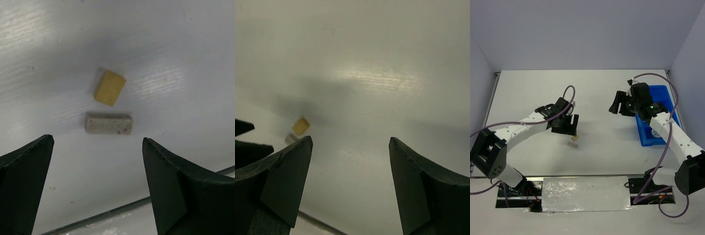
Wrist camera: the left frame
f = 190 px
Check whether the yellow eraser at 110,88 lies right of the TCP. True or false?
True
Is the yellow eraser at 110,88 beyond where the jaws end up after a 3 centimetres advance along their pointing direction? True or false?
True
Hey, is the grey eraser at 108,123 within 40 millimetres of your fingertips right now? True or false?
False
